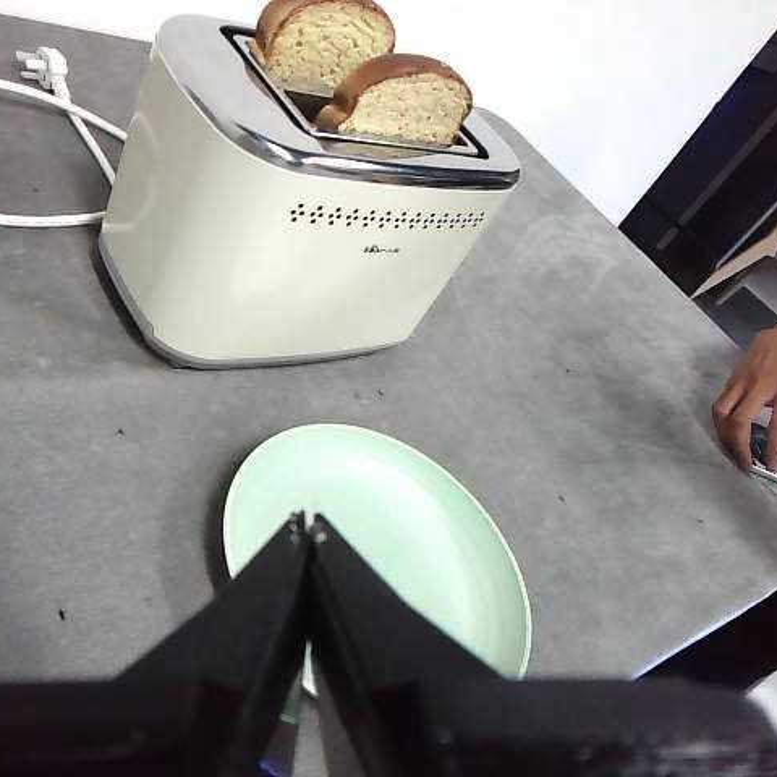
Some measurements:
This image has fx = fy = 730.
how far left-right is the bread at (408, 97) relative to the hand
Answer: About 5.9 centimeters to the right, I think.
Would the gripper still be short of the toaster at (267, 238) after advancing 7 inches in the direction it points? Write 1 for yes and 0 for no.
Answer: 1
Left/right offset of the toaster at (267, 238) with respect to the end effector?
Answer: Close to 2.2 centimeters to the left.
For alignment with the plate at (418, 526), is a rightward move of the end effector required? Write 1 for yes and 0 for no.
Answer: 1
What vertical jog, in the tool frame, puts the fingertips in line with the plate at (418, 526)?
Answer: Shift 18.2 centimeters down.
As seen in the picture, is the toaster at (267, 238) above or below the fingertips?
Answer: The toaster at (267, 238) appears above the fingertips in the picture.
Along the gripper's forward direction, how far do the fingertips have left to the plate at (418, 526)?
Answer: About 30.6 centimeters, forward only.
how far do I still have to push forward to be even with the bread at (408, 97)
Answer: Still 34.1 centimeters.
